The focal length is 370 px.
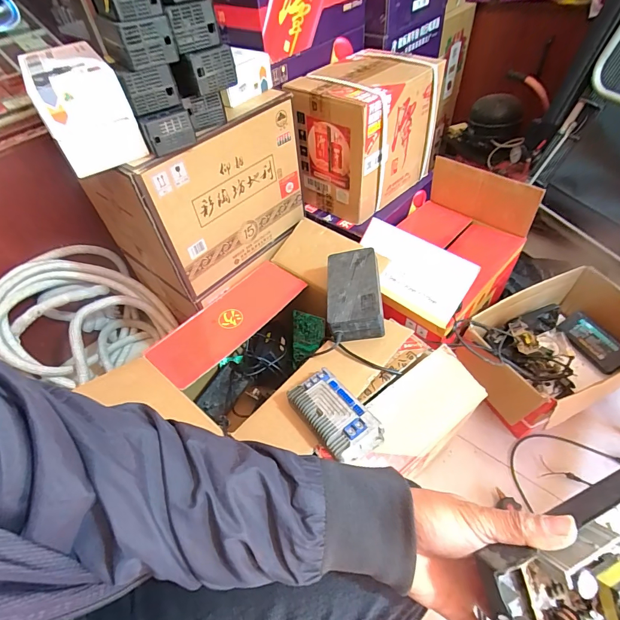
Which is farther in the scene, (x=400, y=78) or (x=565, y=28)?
(x=565, y=28)

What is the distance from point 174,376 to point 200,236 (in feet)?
0.977

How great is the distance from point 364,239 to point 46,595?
79.5 cm

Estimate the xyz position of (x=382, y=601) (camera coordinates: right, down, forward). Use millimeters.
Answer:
(61, 247, 310)

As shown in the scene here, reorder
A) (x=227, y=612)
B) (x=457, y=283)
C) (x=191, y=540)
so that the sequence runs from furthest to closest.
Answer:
(x=457, y=283) → (x=227, y=612) → (x=191, y=540)

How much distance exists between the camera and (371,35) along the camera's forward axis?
91.8 cm

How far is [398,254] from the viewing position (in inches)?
31.97

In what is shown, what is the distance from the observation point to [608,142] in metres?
0.905

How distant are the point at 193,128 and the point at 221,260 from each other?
274 mm

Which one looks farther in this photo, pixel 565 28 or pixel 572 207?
pixel 565 28

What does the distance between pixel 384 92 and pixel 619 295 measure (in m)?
0.747

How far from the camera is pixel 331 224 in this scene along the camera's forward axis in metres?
0.945

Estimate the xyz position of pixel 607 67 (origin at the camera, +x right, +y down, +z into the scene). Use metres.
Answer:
(0.702, -0.572, 0.861)

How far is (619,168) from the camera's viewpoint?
2.950ft

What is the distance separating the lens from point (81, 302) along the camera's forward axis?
931 millimetres

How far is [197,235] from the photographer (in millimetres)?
743

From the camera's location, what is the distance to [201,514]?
0.255m

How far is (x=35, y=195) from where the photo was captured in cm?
86.1

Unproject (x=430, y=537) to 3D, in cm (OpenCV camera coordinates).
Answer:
(9.0, 16.9, 27.2)

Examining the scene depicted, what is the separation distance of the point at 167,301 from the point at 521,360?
93.8 centimetres

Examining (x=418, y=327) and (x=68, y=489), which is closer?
(x=68, y=489)

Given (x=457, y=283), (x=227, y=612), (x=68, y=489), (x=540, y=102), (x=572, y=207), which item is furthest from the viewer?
(x=540, y=102)

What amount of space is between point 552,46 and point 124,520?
5.474 ft
